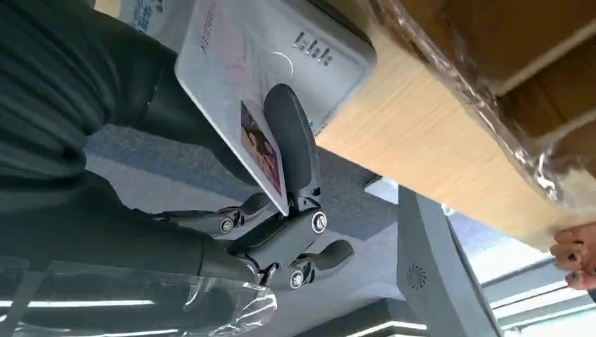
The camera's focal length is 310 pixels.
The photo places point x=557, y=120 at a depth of 9.1 centimeters.
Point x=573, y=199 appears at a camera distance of 10.4 centimeters.
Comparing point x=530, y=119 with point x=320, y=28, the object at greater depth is point x=320, y=28.
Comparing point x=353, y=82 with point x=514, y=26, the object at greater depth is point x=353, y=82.
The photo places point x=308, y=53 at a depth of 15.9 centimeters.
